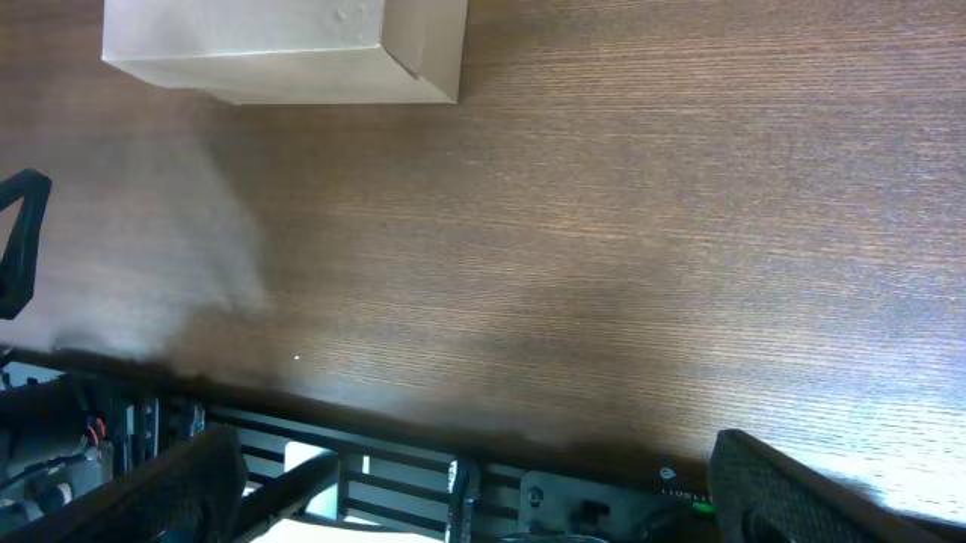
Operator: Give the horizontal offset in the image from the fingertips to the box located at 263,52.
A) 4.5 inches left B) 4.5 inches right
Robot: A
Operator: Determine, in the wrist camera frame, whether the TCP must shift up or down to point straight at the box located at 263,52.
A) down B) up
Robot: B
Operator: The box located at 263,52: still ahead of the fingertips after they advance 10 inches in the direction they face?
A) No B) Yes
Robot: A
